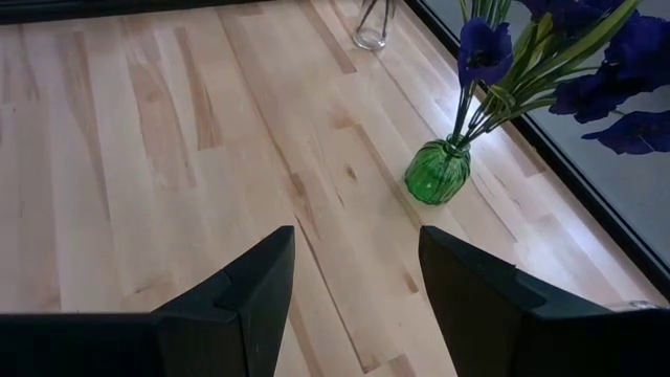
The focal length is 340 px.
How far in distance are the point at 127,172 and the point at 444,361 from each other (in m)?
0.376

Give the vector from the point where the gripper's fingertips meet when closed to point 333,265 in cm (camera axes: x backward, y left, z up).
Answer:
(-23.9, 1.0, -6.3)

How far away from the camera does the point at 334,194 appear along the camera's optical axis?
1.292 feet

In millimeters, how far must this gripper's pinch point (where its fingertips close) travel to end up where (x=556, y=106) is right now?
119

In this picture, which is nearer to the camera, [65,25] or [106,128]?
[106,128]

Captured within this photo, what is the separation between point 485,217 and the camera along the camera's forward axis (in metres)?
0.410

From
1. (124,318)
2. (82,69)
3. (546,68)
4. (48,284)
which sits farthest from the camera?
(82,69)

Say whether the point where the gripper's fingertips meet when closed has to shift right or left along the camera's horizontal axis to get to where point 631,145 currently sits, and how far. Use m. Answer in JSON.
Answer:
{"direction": "right", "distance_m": 0.110}

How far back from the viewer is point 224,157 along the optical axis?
39.8 centimetres

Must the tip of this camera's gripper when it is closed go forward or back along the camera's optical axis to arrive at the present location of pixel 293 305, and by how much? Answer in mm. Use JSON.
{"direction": "forward", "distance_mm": 211}

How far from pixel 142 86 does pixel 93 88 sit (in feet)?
0.183

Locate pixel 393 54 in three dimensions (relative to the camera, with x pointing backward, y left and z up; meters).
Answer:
(-0.556, -0.098, 0.214)

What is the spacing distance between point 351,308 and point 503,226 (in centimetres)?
21.5

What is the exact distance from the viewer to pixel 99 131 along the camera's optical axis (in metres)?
0.388

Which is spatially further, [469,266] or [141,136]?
[141,136]

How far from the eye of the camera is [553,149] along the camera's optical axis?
47.1cm

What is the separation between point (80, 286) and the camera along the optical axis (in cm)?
29.9

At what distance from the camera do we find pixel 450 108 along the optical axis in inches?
19.95

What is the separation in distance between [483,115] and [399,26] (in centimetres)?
37.8

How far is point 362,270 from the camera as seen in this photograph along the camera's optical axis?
35.0 centimetres

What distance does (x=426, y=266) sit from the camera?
10.0 centimetres

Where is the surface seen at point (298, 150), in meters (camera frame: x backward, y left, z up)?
(-0.421, 0.043, 0.043)

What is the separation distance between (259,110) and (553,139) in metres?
0.416

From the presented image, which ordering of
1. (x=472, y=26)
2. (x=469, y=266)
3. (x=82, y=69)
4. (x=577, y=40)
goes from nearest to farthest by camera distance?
1. (x=469, y=266)
2. (x=472, y=26)
3. (x=577, y=40)
4. (x=82, y=69)

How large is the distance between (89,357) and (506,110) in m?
0.288

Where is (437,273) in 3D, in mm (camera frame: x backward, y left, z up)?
(-92, -28, -24)

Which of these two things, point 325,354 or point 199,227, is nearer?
point 325,354
